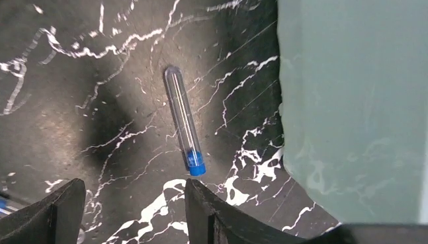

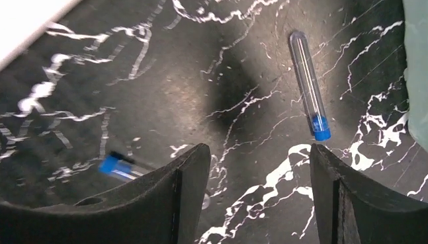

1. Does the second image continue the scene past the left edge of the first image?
yes
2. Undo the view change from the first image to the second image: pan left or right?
right
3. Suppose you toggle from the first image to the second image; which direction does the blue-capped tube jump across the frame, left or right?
right
